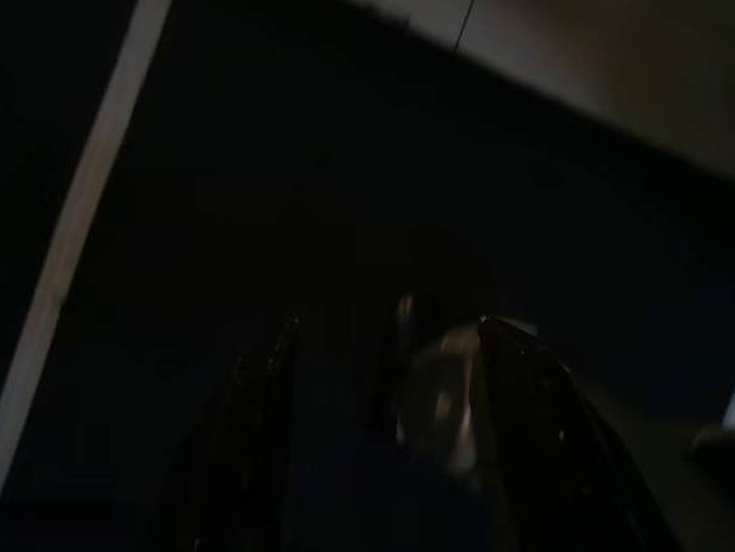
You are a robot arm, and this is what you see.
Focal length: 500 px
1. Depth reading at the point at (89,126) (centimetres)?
55.7cm
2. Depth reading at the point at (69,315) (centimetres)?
56.8cm
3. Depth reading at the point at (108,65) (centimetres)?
55.4cm
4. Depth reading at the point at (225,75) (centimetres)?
57.9cm
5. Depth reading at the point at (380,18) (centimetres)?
60.9cm
